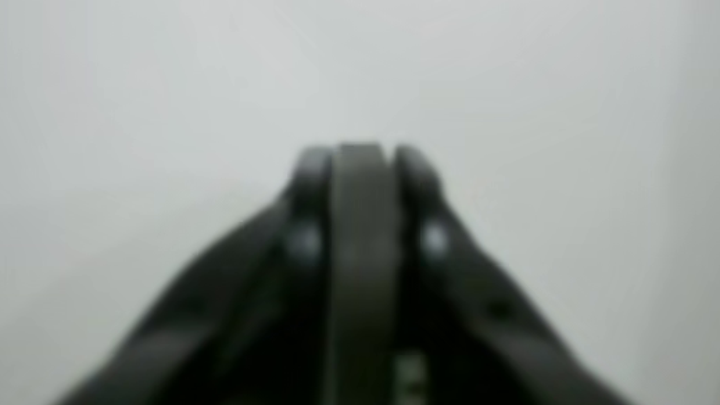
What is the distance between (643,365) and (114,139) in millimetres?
95

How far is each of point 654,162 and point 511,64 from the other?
29mm

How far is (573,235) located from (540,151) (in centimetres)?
1.5

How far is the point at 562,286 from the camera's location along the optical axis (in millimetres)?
126

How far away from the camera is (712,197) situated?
12.9 centimetres

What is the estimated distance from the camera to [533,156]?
125mm

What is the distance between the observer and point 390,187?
4.08 inches

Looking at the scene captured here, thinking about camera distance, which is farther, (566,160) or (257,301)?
(566,160)

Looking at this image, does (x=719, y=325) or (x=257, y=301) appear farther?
(x=719, y=325)

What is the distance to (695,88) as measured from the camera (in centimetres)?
12.8

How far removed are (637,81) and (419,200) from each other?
0.05 meters

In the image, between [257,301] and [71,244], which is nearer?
[257,301]

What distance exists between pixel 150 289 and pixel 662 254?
0.09 meters

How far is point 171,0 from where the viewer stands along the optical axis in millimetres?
118

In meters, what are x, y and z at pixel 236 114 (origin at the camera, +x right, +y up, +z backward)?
(-0.019, 0.014, -0.119)

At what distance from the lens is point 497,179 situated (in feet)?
0.41

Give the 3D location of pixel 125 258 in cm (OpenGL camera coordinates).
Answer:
(-3.7, -0.9, -11.8)

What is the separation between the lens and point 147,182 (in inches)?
4.65

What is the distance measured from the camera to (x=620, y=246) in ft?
0.42

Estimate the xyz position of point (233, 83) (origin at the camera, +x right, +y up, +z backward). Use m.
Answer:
(-0.020, 0.018, -0.119)
